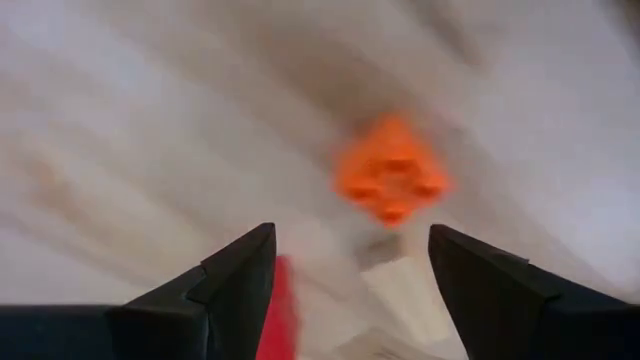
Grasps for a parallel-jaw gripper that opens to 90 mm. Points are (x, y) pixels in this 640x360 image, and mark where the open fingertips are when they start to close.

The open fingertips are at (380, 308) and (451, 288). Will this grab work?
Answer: Yes

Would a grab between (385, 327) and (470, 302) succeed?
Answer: Yes

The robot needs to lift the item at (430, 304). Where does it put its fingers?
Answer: [[371, 301], [453, 272]]

